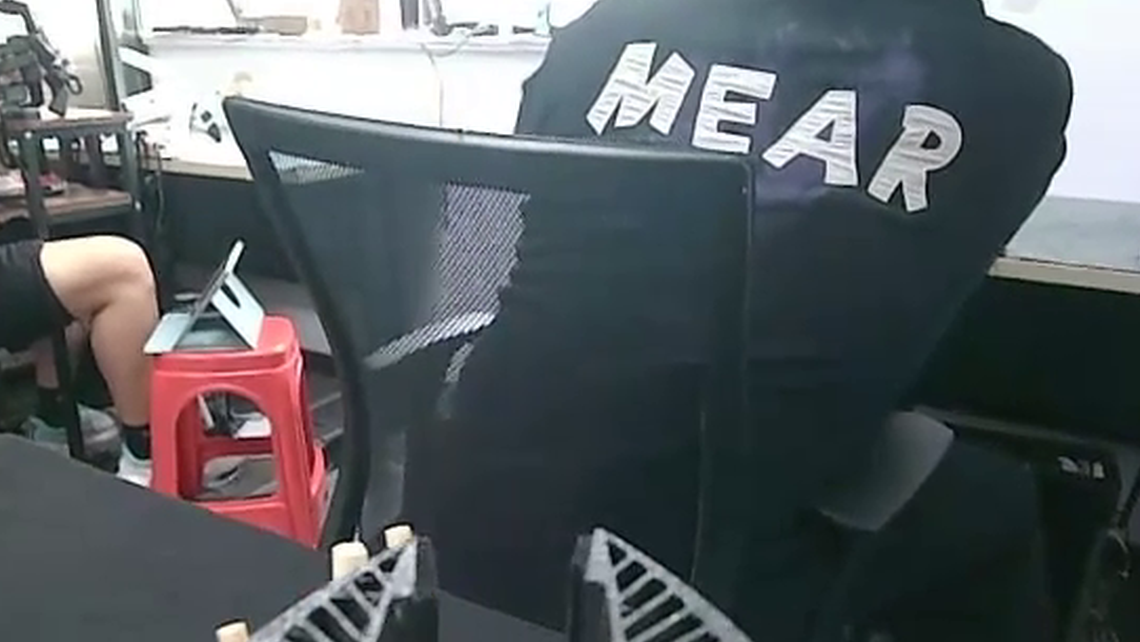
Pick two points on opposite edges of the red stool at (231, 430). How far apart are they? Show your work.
Real size ≈ 25.9 cm
Opposite edges: (152, 430), (312, 430)
Apparent size = 312 − 152 = 160 px
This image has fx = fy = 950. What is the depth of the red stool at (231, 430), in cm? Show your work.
Distance = focal length × real size ÷ apparent size = 950 × 25.9 ÷ 160 = 153.8 cm
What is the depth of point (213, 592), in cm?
44.7
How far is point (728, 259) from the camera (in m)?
0.565
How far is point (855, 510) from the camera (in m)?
0.746
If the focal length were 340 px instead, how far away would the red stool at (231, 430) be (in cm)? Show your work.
Distance = focal length × real size ÷ apparent size = 340 × 25.9 ÷ 160 = 55.0 cm
